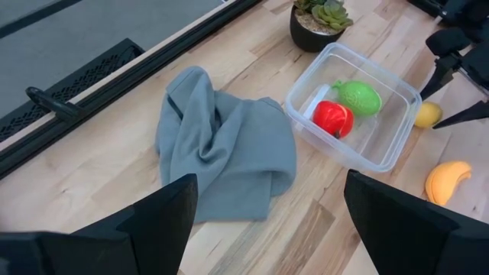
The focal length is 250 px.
Which half of the photo should I crop off to remove the red fruit seen at (333, 118), right or left?
right

Imagine arms parked at each side of the frame. Which arm, right or left, would need to stretch more to reach the red fruit seen at (333, 118)?
left

